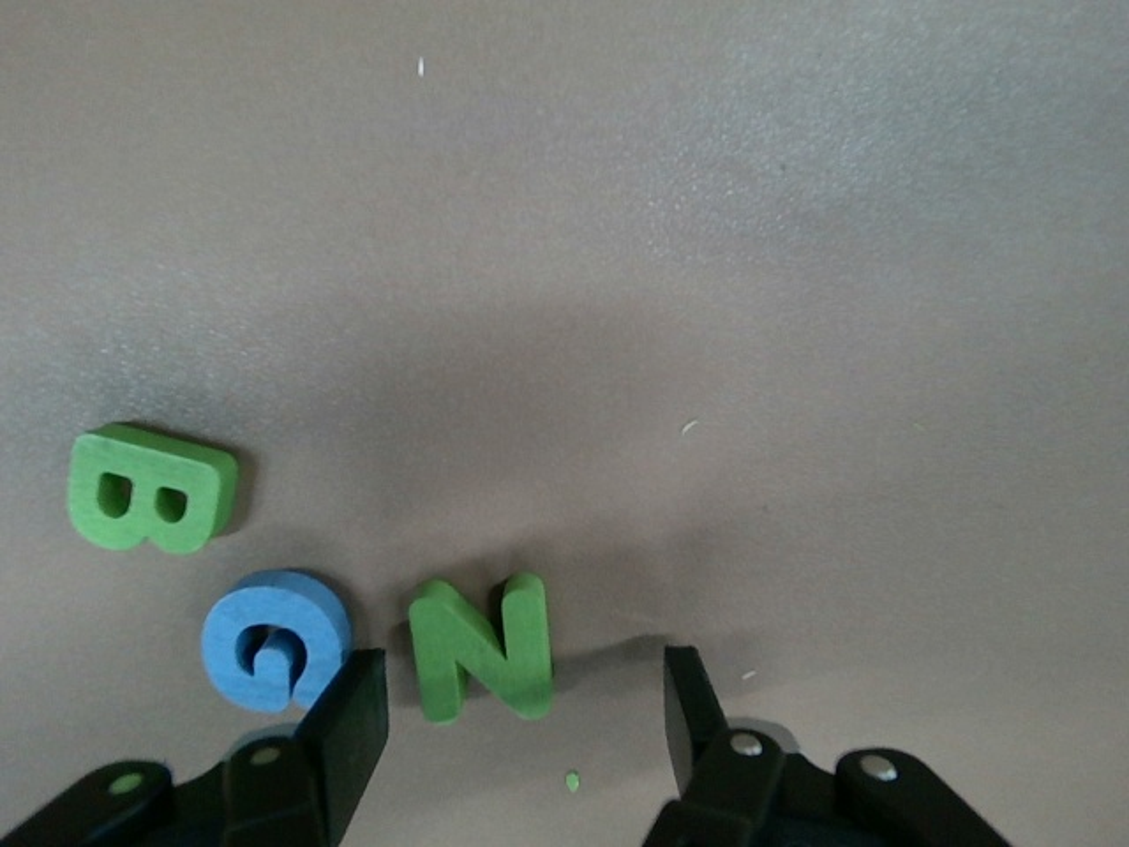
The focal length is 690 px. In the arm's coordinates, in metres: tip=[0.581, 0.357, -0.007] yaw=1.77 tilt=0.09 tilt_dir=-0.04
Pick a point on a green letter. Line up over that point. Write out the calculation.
Green letter: at (456, 644)
Where the gripper would land: (523, 674)
Offset right in the picture ≈ -0.013 m
Offset up in the picture ≈ 0.016 m
Picture right, in the arm's axes = (cos(yaw), sin(yaw)) = (cos(1.77), sin(1.77)) = (-0.198, 0.980)
Picture up, in the arm's axes = (-sin(yaw), cos(yaw)) = (-0.980, -0.198)
Move = offset right × picture right + offset up × picture up = -0.013 × (-0.198, 0.980) + 0.016 × (-0.980, -0.198) = (-0.013, -0.016) m
Target = tip + move = (0.581, 0.357) + (-0.013, -0.016) = (0.568, 0.341) m
Length of the move = √((-0.013)² + (-0.016)²) = 0.021 m
Lined up before moving (within 0.02 m)? 0.021 ≥ 0.02, so no
